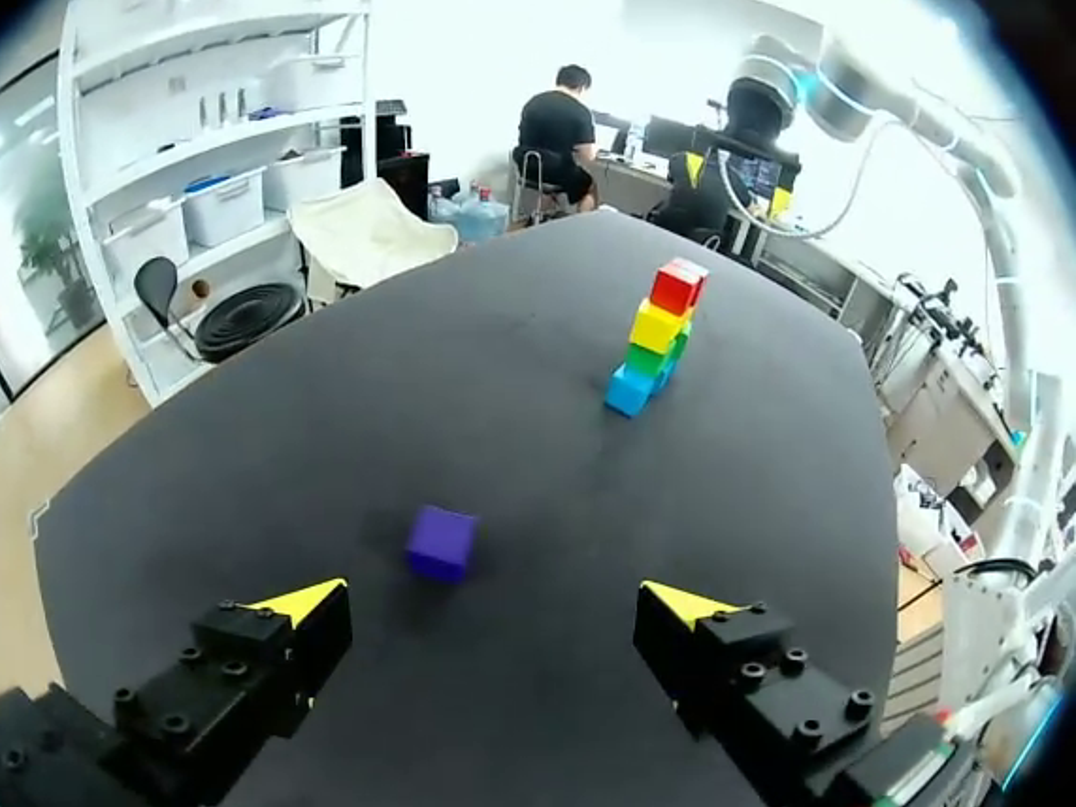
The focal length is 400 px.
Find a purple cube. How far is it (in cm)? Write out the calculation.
Location: (440, 543)
Opposite edges: (410, 537), (470, 552)
Size in pixels = √((470 − 410)² + (552 − 537)²) = 62 px
Actual size ≈ 3.3 cm
Distance = focal length × actual size / size in pixels = 400 × 3.3 / 62 = 21.3 cm
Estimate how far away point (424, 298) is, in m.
0.431
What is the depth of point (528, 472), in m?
0.279
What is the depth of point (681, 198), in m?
1.561
